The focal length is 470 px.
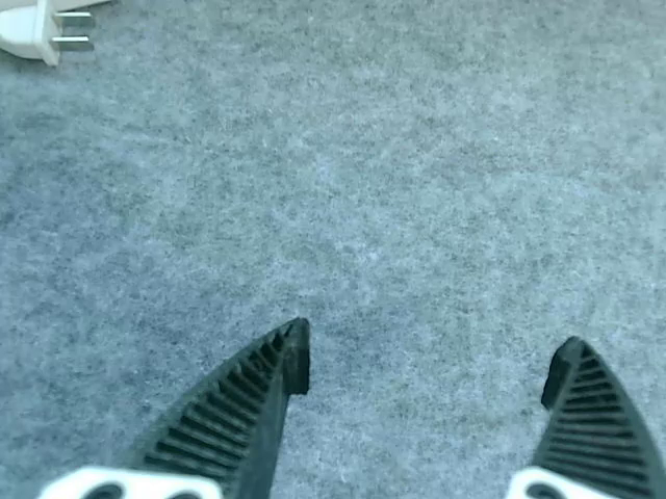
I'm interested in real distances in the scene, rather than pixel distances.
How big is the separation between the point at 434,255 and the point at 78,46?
0.556 ft

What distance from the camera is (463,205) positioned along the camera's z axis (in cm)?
18.5

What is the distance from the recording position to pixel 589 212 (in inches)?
7.52

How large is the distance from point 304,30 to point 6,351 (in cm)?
17.0

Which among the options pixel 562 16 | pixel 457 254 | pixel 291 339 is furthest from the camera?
pixel 562 16

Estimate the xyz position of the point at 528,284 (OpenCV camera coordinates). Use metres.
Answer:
(0.068, 0.013, 0.176)

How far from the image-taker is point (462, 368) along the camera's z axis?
163 mm

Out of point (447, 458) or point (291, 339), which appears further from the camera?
point (447, 458)

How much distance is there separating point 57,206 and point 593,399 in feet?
0.58

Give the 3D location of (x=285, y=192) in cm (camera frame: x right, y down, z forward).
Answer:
(-2.3, -2.2, 17.9)

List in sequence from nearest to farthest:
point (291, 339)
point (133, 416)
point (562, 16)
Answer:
point (291, 339)
point (133, 416)
point (562, 16)

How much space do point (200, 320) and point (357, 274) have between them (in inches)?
2.23

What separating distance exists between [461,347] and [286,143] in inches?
4.04

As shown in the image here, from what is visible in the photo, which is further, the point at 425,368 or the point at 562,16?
the point at 562,16

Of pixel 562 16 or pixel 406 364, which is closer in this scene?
pixel 406 364

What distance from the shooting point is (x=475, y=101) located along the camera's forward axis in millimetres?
205

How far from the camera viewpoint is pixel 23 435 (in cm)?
14.3

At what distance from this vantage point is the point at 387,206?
18.1 centimetres

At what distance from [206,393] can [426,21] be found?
19.7 cm

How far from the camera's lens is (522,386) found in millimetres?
163

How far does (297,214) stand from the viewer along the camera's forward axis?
0.579ft

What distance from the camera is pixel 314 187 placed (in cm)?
18.1

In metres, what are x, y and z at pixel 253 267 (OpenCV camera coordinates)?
(-0.033, 0.006, 0.168)
